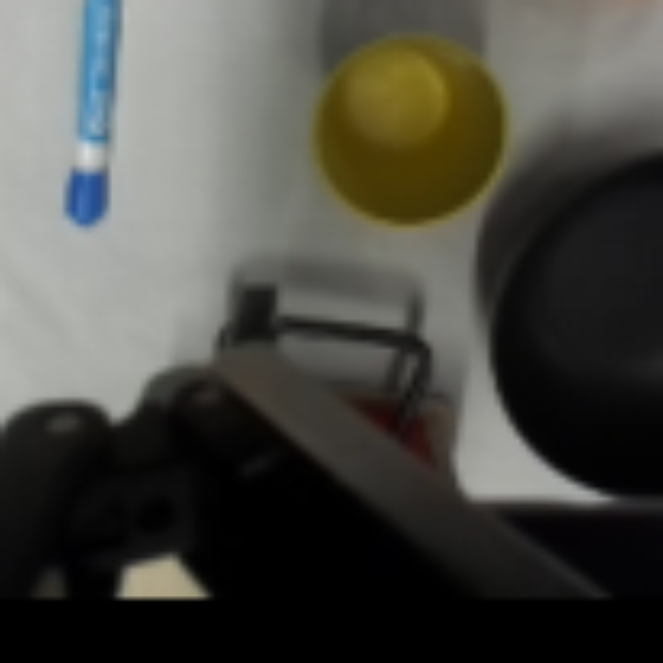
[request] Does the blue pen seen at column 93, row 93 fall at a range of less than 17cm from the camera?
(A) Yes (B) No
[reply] B
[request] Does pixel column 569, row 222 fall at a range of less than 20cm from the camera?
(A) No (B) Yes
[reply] A
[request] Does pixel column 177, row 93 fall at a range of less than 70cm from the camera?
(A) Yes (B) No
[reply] A
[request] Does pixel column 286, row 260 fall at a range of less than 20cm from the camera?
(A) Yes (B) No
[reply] B
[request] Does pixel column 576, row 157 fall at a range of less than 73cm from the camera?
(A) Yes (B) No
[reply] A
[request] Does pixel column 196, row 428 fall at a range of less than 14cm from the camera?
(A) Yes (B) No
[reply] A
